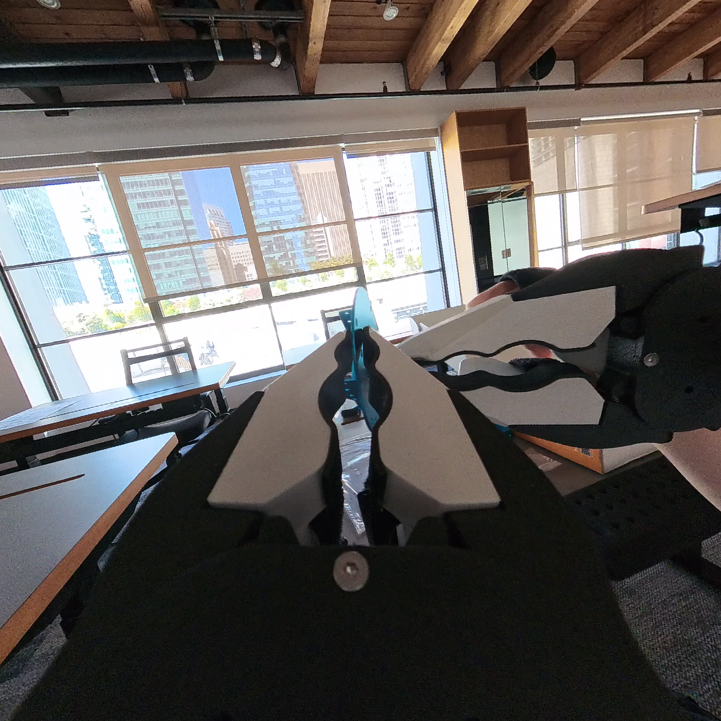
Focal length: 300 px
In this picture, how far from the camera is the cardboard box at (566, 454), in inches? 20.4in.
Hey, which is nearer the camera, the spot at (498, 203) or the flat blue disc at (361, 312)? The flat blue disc at (361, 312).
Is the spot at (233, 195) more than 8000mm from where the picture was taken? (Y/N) N.
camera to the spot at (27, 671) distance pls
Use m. 1.066m.
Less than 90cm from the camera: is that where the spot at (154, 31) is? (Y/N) N.
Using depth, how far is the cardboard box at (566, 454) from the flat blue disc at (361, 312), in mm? 546mm.
